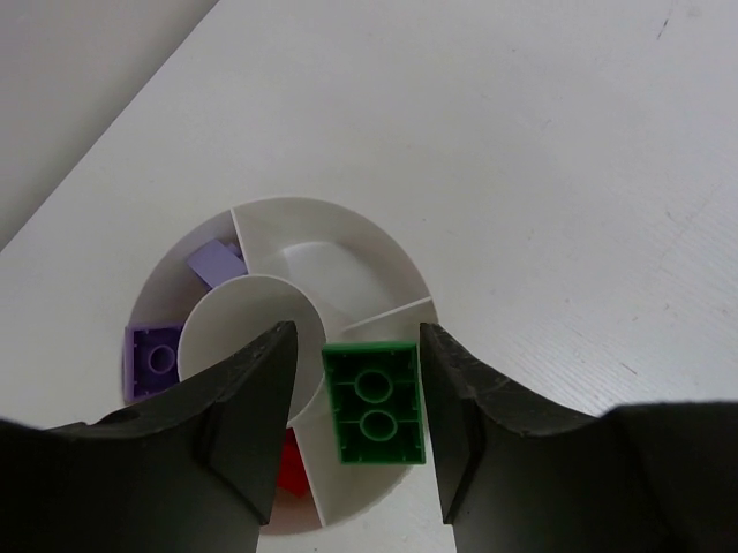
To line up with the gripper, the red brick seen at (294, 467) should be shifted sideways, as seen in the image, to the right.
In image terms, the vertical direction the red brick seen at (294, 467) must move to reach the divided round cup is up.
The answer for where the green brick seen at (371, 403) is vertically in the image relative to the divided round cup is down.
